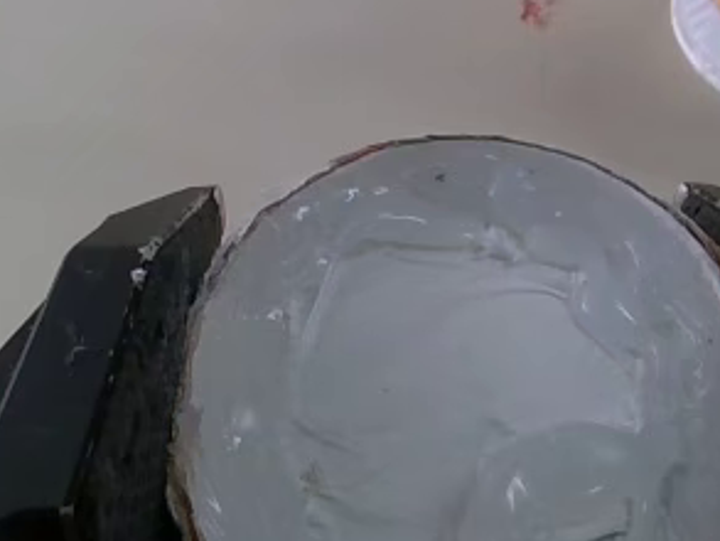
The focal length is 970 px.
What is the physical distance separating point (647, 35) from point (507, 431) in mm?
183

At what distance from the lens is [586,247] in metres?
0.086

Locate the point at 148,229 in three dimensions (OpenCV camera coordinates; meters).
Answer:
(-0.019, -0.004, 0.088)

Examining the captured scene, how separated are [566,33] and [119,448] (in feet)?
0.635

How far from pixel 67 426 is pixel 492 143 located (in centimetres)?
4.8

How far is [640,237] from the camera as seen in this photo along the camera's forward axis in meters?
0.085

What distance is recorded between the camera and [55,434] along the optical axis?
0.213 ft

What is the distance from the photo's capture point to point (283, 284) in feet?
0.274

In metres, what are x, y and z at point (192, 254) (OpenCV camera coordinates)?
(-0.016, -0.002, 0.092)

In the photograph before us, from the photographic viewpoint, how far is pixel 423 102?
223mm

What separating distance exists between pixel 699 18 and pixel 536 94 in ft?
0.134

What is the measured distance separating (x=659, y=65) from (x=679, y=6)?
1.5cm

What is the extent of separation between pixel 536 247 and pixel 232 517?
0.035m

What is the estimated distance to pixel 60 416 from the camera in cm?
6.6

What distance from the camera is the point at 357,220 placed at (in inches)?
3.47

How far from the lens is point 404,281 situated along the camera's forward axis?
0.278ft

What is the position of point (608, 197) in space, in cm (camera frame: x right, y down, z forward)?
(2.3, -0.7, 8.8)

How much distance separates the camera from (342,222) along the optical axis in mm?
88
